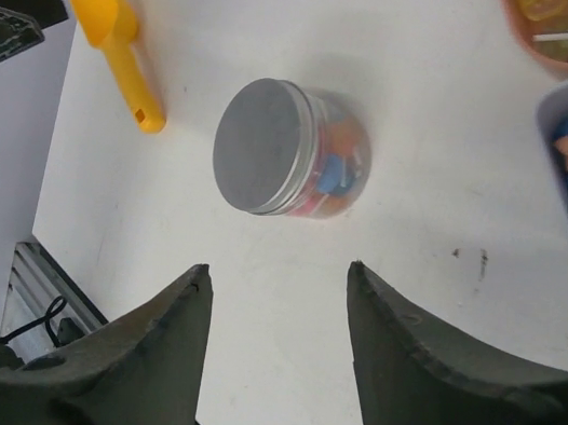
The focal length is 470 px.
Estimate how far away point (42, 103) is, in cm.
68.1
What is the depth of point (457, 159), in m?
0.272
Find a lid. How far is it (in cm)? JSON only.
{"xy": [257, 137], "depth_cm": 28.6}
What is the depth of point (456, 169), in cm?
27.2
